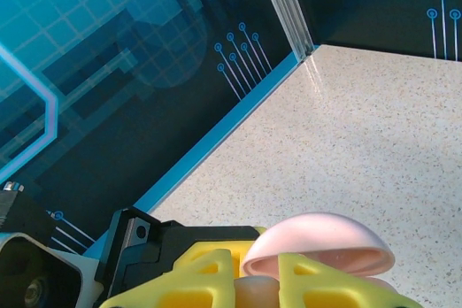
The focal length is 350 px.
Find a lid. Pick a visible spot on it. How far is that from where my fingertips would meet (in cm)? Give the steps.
Where the fingertips would meet: pixel (257, 270), depth: about 9.3 cm
Lid: pixel (331, 239), depth: about 10.1 cm
Ahead = object depth - fingertip depth = 10.1 - 9.3 = 0.8 cm
Right of the fingertips: about 2.2 cm
Down from the fingertips: about -0.6 cm
Total distance = sqrt(ahead^2 + right^2 + down^2) = sqrt(0.8^2 + 2.2^2 + (-0.6)^2) = 2.4 cm
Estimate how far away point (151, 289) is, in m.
0.070
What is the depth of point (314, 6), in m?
0.756
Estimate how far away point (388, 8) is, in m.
0.627
